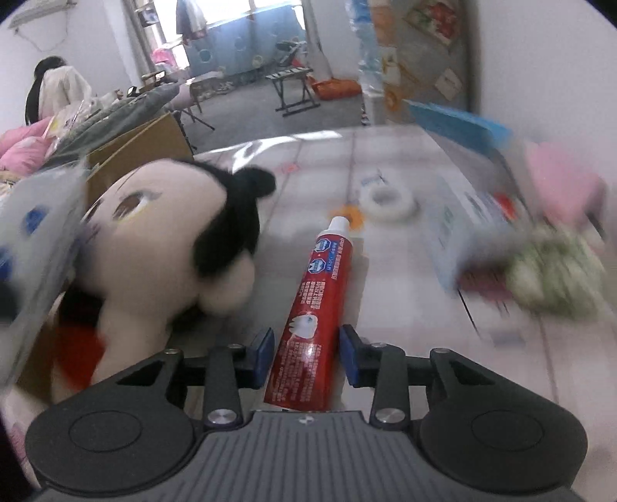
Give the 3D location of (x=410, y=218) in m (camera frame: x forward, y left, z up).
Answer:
(0.227, -0.085, 0.039)

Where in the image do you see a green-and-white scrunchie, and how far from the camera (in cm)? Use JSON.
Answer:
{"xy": [555, 274], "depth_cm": 12.8}

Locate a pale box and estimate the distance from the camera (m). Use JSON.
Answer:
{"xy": [463, 231], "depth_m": 0.157}

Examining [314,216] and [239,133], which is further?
[239,133]

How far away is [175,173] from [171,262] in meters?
0.06

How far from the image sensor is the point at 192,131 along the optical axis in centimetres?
207.0

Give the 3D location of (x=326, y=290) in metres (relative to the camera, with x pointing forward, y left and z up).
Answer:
(0.149, -0.010, -0.013)

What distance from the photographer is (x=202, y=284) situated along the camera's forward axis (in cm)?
14.4

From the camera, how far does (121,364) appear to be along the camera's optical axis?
116 mm

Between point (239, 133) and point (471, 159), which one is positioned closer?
point (471, 159)

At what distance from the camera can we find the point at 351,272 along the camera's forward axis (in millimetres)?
202

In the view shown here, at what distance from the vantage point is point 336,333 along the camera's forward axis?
136 millimetres

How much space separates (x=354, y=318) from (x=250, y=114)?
2246mm

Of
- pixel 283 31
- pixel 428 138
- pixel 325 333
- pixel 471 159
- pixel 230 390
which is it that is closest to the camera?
pixel 230 390

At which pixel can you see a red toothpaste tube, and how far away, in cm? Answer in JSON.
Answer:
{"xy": [316, 309], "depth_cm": 13.9}

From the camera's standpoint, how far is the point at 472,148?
15.1 centimetres

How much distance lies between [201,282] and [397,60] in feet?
1.91

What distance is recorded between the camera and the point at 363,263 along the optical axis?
0.674ft

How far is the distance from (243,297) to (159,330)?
1.99 inches

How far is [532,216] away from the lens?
0.16m
